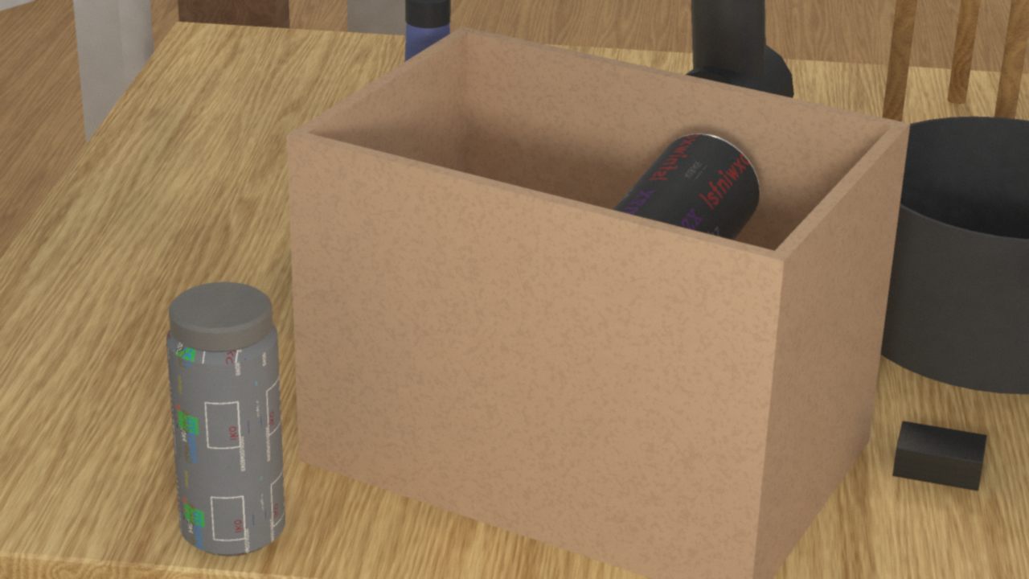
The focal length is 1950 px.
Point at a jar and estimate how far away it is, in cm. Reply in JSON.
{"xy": [226, 417], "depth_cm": 106.7}
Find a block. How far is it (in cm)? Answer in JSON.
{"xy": [940, 455], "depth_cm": 118.9}
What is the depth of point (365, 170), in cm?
108.4
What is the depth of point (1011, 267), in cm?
124.8
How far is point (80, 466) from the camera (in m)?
1.196
